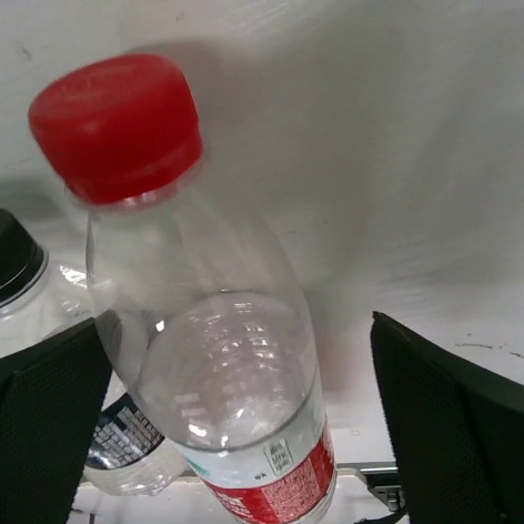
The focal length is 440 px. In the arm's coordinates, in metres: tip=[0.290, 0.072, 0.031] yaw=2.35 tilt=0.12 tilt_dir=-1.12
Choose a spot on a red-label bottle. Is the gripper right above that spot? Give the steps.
Red-label bottle: at (230, 368)
Where the gripper would land: (243, 321)
Gap right in the image ≈ 0.001 m
Gap up in the image ≈ 0.011 m, ignoring height (the point only appears below the landing spot because of the viewpoint)
Image right, in the arm's axes = (cos(yaw), sin(yaw)) = (cos(2.35), sin(2.35)) = (-0.703, 0.711)
Image up, in the arm's axes = (-sin(yaw), cos(yaw)) = (-0.711, -0.703)
Move = gap right × image right + gap up × image up = 0.001 × (-0.703, 0.711) + 0.011 × (-0.711, -0.703) = (-0.009, -0.007) m
Target = tip + move = (0.290, 0.072) + (-0.009, -0.007) = (0.281, 0.065) m
Distance to move = √((-0.009)² + (-0.007)²) = 0.011 m
Lined up (within 0.02 m)? 0.011 < 0.02, so yes
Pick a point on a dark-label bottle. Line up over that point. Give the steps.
Dark-label bottle: at (8, 293)
Where the gripper would land: (243, 321)
Gap right in the image ≈ -0.069 m
Gap up in the image ≈ 0.021 m
Image right, in the arm's axes = (cos(yaw), sin(yaw)) = (cos(2.35), sin(2.35)) = (-0.703, 0.711)
Image up, in the arm's axes = (-sin(yaw), cos(yaw)) = (-0.711, -0.703)
Move = gap right × image right + gap up × image up = -0.069 × (-0.703, 0.711) + 0.021 × (-0.711, -0.703) = (0.034, -0.064) m
Target = tip + move = (0.290, 0.072) + (0.034, -0.064) = (0.324, 0.008) m
Distance to move = √(0.034² + (-0.064)²) = 0.072 m
Lined up before moving (within 0.02 m)? 0.072 ≥ 0.02, so no
